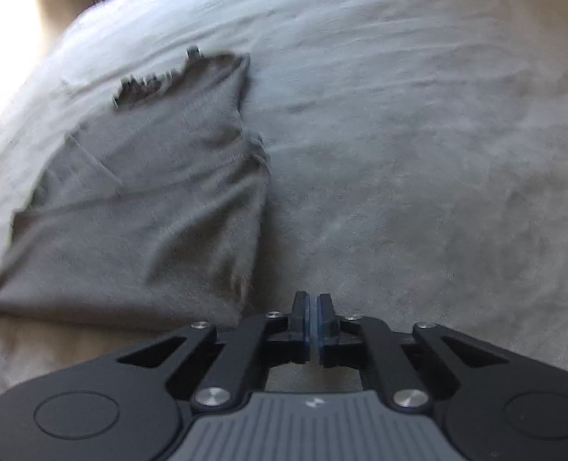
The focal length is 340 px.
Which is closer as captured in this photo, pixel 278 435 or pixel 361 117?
pixel 278 435

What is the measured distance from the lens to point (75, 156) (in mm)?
375

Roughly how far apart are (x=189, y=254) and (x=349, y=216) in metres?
0.105

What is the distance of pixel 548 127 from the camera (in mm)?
176

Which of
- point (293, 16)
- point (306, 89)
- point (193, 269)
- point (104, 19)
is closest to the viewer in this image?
point (193, 269)

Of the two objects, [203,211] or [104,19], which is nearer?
[203,211]

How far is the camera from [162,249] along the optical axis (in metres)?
0.228

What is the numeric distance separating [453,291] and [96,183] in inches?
13.12

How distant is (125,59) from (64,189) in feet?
1.112

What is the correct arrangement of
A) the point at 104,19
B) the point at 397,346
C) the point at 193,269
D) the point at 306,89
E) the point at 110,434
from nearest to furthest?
the point at 110,434, the point at 397,346, the point at 193,269, the point at 306,89, the point at 104,19

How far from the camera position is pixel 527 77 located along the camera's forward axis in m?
0.205

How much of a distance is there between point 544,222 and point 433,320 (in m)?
0.089

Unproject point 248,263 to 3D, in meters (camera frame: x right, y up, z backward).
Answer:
(-0.020, -0.019, -0.190)

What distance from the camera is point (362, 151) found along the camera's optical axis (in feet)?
0.716

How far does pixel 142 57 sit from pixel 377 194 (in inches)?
20.05

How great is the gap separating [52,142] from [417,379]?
1.991 ft

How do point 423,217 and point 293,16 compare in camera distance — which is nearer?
point 423,217

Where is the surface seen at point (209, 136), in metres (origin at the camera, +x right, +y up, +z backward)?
(-0.064, 0.079, -0.272)

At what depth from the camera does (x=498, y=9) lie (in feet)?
0.850

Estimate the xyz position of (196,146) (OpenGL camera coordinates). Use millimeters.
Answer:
(-75, 70, -274)

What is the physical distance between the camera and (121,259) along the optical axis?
238mm

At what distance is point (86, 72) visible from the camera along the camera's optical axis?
0.611m

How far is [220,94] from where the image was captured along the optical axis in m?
0.305
